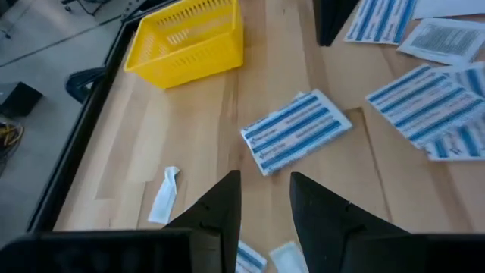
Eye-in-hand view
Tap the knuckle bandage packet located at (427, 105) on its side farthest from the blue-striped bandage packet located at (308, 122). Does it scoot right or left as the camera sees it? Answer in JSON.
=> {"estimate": "left"}
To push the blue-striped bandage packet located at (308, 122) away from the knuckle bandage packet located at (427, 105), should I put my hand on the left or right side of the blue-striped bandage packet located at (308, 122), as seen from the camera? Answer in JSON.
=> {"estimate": "right"}
